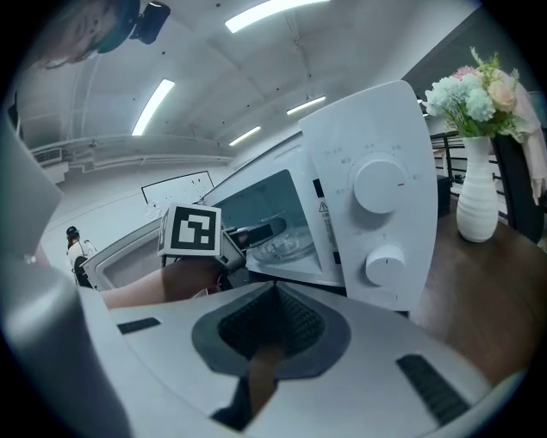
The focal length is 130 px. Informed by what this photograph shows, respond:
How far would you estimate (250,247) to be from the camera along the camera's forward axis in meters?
0.187

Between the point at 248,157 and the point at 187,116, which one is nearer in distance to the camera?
the point at 187,116

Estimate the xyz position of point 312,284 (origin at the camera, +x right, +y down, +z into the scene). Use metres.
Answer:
(0.077, 0.130, 0.238)

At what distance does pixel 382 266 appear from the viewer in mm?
94

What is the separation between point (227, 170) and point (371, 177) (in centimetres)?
575.9

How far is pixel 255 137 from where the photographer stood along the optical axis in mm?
4738

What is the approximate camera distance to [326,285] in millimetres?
220

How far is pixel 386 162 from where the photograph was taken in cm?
6.5

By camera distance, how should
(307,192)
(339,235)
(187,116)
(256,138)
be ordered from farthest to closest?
(256,138)
(187,116)
(307,192)
(339,235)

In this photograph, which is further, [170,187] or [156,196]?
[170,187]

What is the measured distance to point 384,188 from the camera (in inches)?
2.81

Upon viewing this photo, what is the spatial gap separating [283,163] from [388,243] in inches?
5.76

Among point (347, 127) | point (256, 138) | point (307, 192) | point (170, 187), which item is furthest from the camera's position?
point (256, 138)

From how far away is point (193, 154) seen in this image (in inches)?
135.21

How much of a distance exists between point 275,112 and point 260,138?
114.5cm

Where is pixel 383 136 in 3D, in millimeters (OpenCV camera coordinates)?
(77, -58, 66)

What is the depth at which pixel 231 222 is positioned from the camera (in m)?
0.411

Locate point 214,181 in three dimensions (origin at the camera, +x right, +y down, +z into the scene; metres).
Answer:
(-2.154, -1.377, 4.469)

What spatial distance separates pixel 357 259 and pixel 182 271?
212 millimetres

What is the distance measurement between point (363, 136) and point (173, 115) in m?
4.446

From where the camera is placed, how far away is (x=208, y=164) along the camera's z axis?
14.009 ft

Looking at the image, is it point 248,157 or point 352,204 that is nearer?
point 352,204

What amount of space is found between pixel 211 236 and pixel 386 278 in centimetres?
19.3
